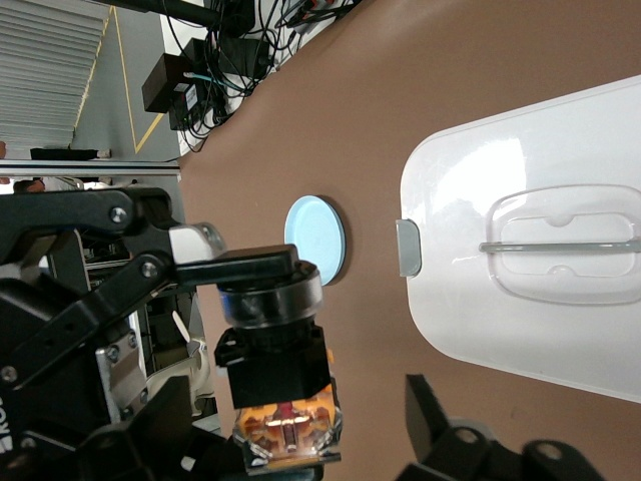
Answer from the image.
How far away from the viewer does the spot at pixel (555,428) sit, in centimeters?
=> 48
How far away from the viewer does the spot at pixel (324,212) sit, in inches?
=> 29
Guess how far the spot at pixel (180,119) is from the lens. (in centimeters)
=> 117
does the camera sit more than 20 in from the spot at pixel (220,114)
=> Yes
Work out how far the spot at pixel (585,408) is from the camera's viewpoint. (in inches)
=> 18
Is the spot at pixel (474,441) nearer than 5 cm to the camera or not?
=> No
